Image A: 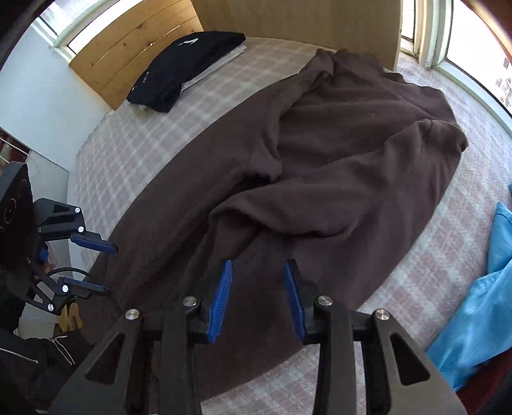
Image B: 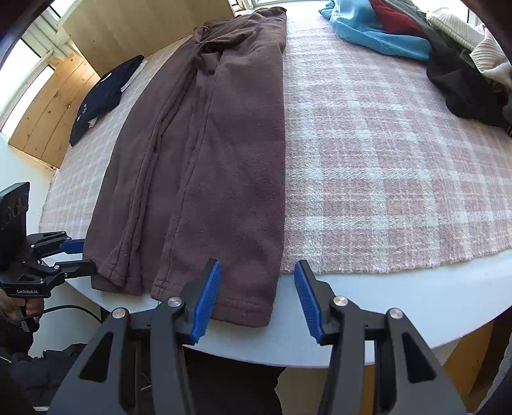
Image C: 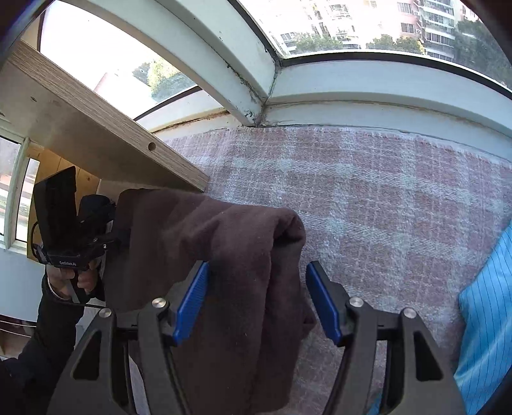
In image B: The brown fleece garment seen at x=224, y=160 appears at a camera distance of 148 mm.
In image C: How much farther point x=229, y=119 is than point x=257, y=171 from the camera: 29 mm.
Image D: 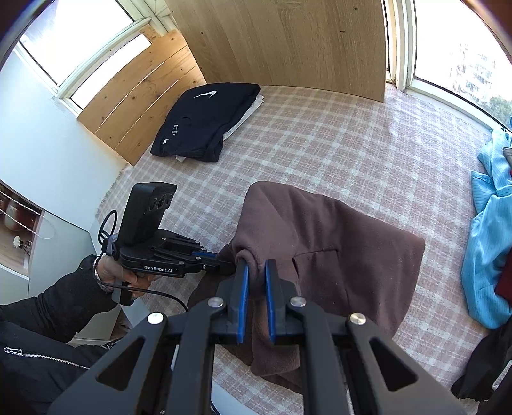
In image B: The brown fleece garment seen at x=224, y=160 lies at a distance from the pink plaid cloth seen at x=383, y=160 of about 134 mm.
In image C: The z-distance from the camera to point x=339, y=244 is 111 mm.
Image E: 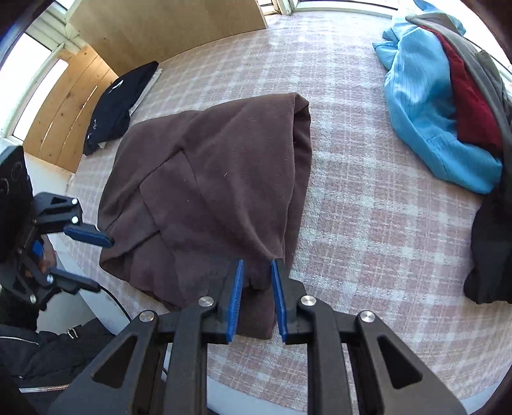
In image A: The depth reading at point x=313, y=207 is 144 mm.
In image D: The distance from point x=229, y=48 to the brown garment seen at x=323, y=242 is 537 mm.
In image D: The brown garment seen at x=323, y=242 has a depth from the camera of 221 mm.
